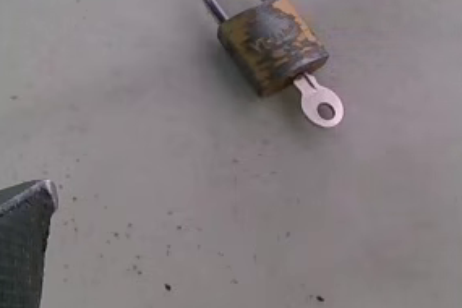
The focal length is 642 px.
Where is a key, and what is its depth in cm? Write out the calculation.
Pixel: (319, 104)
Opposite edges: (296, 80), (338, 122)
Apparent span = sqrt((338 - 296)^2 + (122 - 80)^2) = 59 px
True span ≈ 1.7 cm
Depth = focal length * true span / apparent span = 642 * 1.7 / 59 = 18.5 cm
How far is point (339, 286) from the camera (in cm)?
16.7
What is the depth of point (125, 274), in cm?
16.4
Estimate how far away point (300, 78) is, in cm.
18.8
